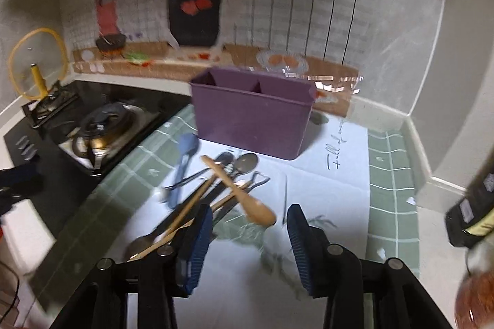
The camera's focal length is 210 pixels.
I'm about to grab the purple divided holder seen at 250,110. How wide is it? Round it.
~18 cm
